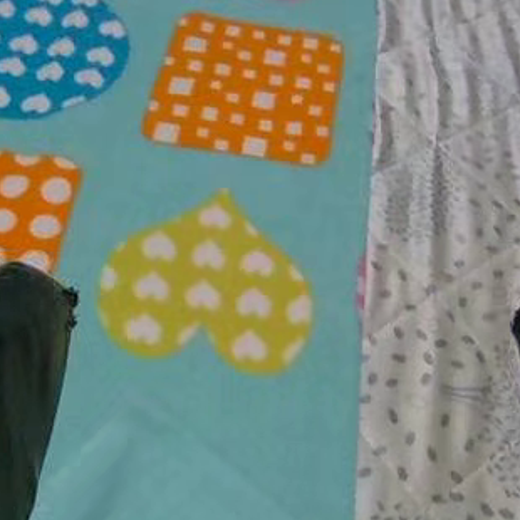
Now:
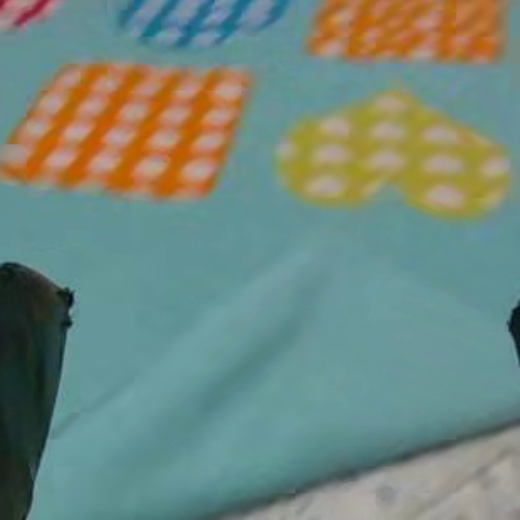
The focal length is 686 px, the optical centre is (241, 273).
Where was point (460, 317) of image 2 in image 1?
[245, 492]
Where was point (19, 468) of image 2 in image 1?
on the gripper
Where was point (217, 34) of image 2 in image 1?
[49, 100]
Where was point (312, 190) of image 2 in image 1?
[131, 335]
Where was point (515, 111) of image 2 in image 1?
[329, 234]
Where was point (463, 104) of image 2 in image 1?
[283, 222]
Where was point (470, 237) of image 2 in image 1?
[266, 396]
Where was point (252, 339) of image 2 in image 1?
out of view
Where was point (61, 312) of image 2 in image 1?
on the gripper
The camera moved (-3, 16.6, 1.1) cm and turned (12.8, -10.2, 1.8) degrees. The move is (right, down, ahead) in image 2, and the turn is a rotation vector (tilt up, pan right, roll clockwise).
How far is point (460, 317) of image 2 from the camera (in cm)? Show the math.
Match in image 1: (245, 492)
Lens distortion: small
Corrected for the turn = (245, 492) rotated by (-12.8, 10.2, -1.8) degrees = (387, 682)
Parallax in y = 682 - 317 = 365 px
Pixels from centre = 682 - 273 = 409 px
Depth = (focal length * move down - pixels from centre * move ahead) / parallax = (686 * 16.6 - 409 * 1.1) / 365 = (11387.6 - 449.9) / 365 = 10937.7 / 365 = 30.0 cm
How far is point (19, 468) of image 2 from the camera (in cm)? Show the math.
Match in image 1: it moves with the camera, so can't triangulate
Depth ≈ 8.2 cm
